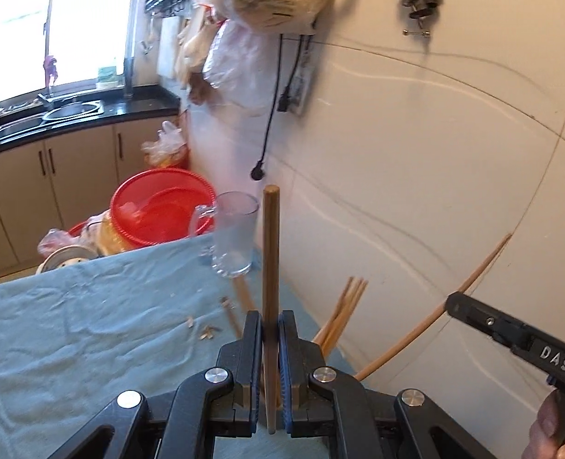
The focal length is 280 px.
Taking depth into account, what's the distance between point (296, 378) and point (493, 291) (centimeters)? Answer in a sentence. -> The distance is about 39.0 centimetres.
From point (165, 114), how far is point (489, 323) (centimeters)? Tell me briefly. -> Just about 146.4 centimetres.
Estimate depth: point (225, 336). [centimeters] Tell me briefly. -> 43.4 centimetres, roughly.
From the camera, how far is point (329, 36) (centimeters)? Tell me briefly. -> Estimated at 45.4 centimetres.
